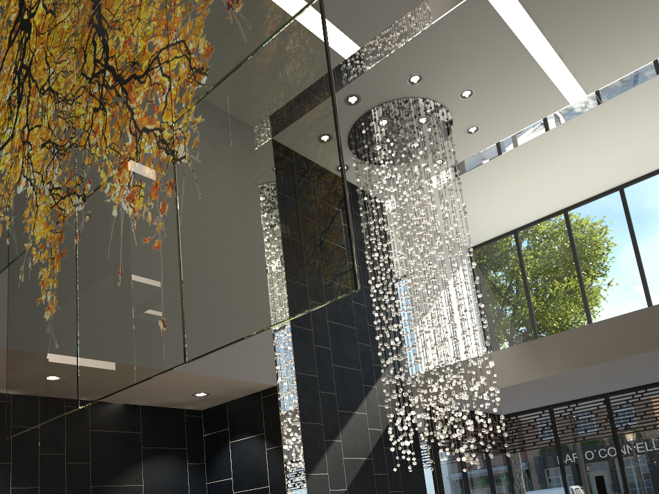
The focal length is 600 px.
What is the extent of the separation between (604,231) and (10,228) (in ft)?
30.8

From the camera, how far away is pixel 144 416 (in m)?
6.26

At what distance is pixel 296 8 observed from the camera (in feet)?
4.03

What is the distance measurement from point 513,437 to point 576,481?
1.21m

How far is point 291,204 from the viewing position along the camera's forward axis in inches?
43.3

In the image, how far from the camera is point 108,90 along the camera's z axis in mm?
1703

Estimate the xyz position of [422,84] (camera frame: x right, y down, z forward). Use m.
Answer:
(1.03, -1.75, 7.22)

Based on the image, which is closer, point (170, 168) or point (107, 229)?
point (170, 168)

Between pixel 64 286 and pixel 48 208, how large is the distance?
29 centimetres

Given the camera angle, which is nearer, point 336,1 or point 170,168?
point 170,168

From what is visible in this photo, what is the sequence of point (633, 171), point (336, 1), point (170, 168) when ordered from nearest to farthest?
point (170, 168)
point (336, 1)
point (633, 171)

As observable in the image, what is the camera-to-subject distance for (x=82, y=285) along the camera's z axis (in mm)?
1570

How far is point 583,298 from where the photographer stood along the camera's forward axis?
31.3ft

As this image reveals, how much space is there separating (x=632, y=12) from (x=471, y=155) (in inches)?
96.7

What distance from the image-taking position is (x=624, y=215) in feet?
31.5

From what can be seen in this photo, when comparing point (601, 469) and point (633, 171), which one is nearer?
point (601, 469)

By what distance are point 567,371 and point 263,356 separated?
3703 mm

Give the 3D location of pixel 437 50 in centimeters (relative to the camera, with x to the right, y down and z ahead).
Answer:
(111, -197, 679)

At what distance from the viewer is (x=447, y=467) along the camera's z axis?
8065 millimetres

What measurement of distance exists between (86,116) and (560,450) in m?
9.16

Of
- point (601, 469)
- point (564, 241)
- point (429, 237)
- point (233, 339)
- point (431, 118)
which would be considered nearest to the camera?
point (233, 339)

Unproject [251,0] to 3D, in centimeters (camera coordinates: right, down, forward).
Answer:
(-16, -48, 134)

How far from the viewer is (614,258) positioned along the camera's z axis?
31.1 feet
